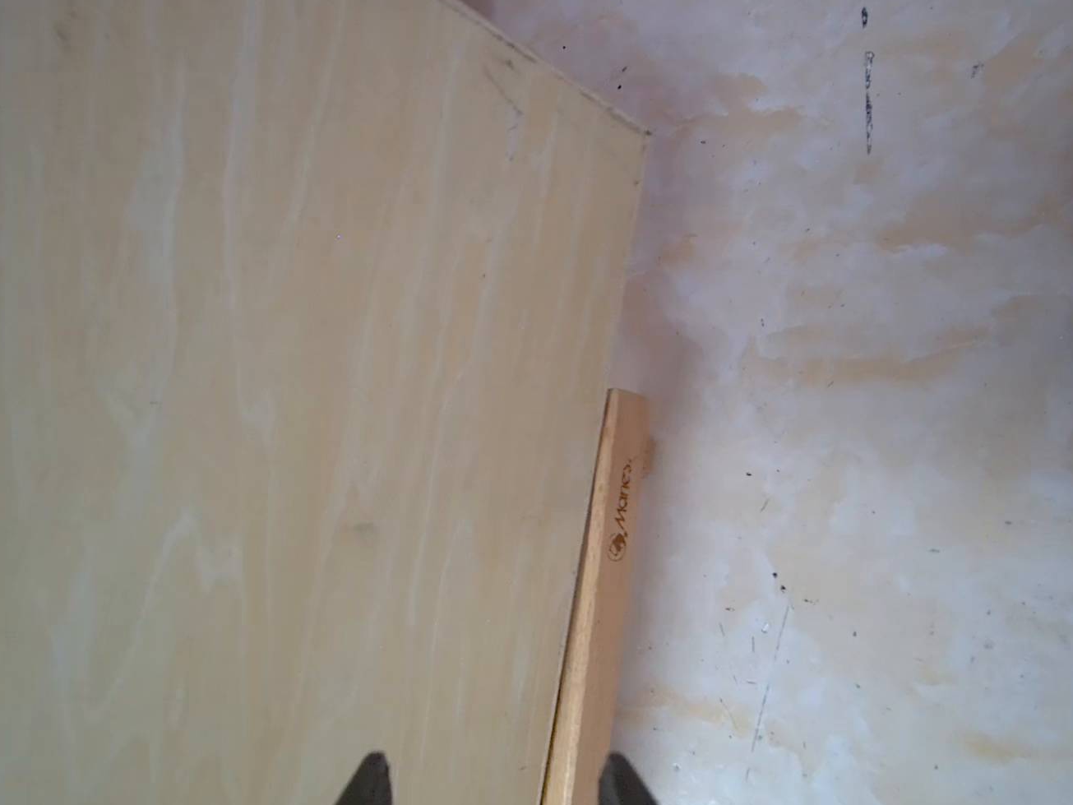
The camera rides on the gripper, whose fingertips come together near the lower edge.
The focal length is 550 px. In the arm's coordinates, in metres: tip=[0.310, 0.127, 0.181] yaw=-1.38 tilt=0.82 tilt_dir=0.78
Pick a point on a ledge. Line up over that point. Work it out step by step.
Ledge: pixel (594, 661)
Where the gripper would land: (690, 674)
Offset right in the image ≈ -0.027 m
Offset up in the image ≈ 0.007 m
Image right, in the arm's axes = (cos(yaw), sin(yaw)) = (cos(-1.38), sin(-1.38)) = (0.190, -0.982)
Image up, in the arm's axes = (-sin(yaw), cos(yaw)) = (0.982, 0.190)
Move = offset right × image right + offset up × image up = -0.027 × (0.190, -0.982) + 0.007 × (0.982, 0.190) = (0.002, 0.028) m
New position = tip + move = (0.310, 0.127) + (0.002, 0.028) = (0.312, 0.155) m
Length of the move = √(0.002² + 0.028²) = 0.028 m
Lined up already (within 0.02 m)? 0.028 ≥ 0.02, so no
